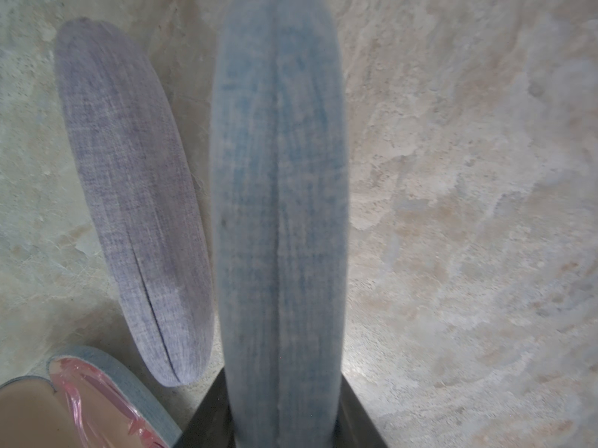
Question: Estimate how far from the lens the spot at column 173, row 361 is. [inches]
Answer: 4.4 inches

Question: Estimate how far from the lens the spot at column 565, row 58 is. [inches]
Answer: 6.3 inches

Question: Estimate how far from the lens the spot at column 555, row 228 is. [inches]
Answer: 7.3 inches

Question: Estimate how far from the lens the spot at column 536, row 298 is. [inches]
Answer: 7.7 inches

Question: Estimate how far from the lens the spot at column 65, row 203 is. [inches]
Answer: 5.9 inches

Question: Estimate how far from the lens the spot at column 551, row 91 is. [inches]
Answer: 6.4 inches

